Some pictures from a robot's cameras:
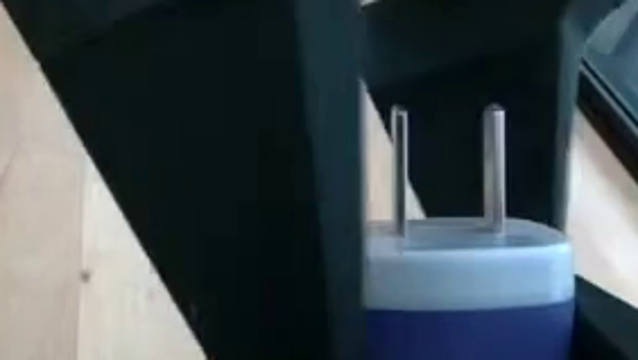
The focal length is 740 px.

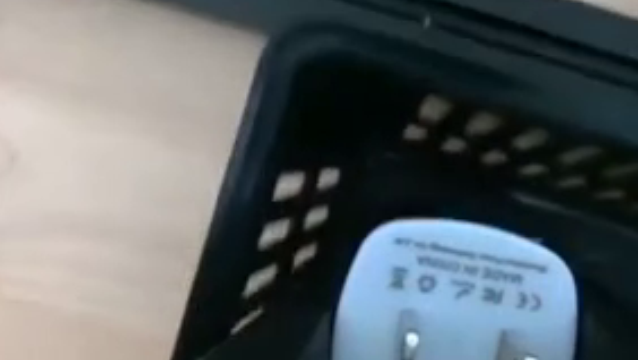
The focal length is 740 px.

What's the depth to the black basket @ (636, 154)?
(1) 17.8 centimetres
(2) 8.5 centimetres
2
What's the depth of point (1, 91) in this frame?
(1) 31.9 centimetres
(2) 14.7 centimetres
2
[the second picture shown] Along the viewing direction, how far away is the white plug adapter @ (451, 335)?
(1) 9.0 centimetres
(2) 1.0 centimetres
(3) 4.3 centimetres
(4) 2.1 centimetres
1
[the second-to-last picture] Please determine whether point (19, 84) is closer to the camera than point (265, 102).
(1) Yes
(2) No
2
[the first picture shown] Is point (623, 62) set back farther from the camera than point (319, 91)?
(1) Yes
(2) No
1
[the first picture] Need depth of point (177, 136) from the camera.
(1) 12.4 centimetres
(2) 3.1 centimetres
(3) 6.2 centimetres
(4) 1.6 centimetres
3
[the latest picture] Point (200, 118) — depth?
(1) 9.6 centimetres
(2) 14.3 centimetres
2
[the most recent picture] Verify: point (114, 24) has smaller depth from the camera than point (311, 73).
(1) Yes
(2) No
2
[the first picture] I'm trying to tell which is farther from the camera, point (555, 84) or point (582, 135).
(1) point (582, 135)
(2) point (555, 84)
1
